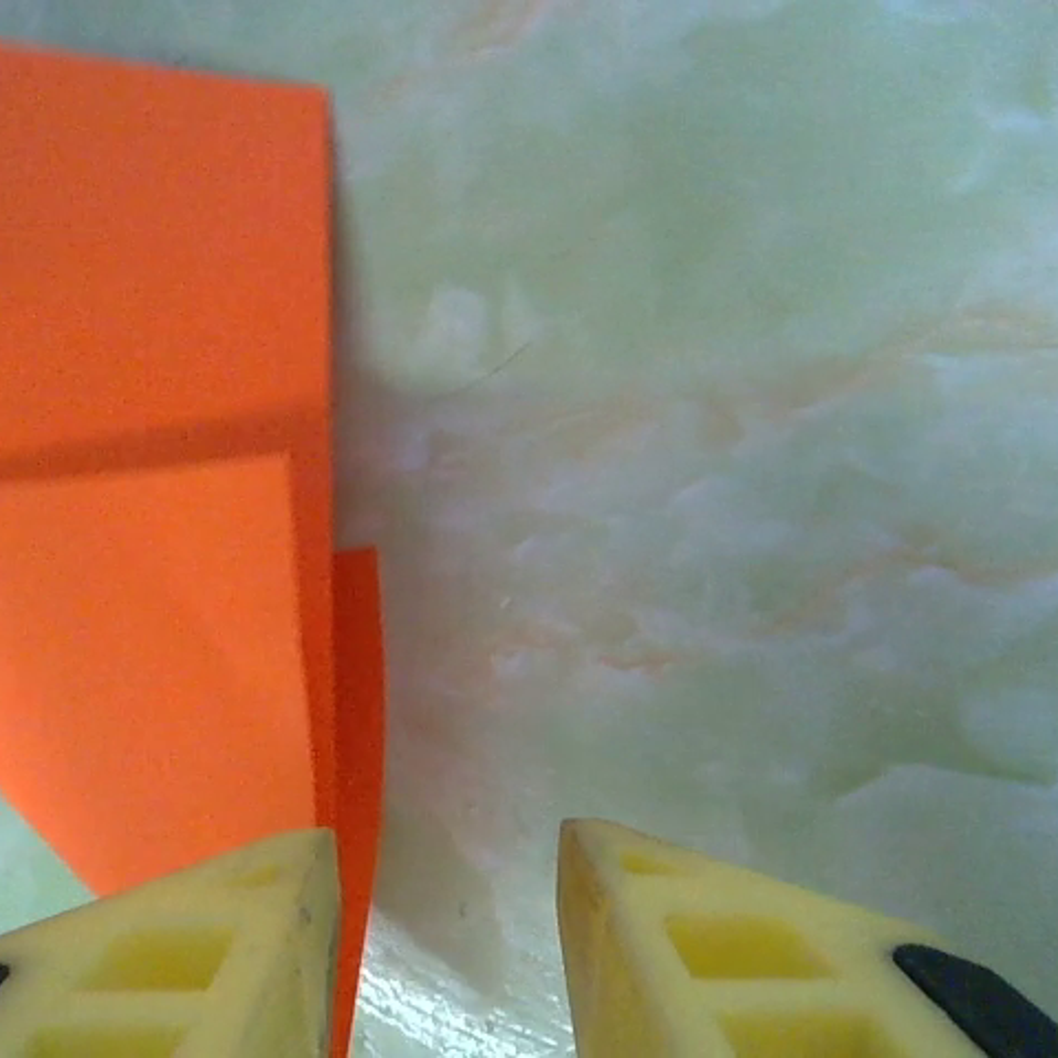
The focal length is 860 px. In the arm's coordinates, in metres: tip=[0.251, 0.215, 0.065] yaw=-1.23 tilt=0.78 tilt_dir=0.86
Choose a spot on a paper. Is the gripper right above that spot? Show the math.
Paper: at (45, 472)
Going straight down, the gripper lands at: (593, 817)
Error right in the picture ≈ -0.082 m
Error up in the picture ≈ 0.060 m
Picture right, in the arm's axes = (cos(yaw), sin(yaw)) = (cos(-1.23), sin(-1.23)) = (0.334, -0.942)
Picture up, in the arm's axes = (-sin(yaw), cos(yaw)) = (0.942, 0.334)
Move = error right × picture right + error up × picture up = -0.082 × (0.334, -0.942) + 0.060 × (0.942, 0.334) = (0.029, 0.097) m
Target = tip + move = (0.251, 0.215) + (0.029, 0.097) = (0.280, 0.312) m
Length of the move = √(0.029² + 0.097²) = 0.101 m
Lined up (within 0.02 m)? 0.101 ≥ 0.02, so no
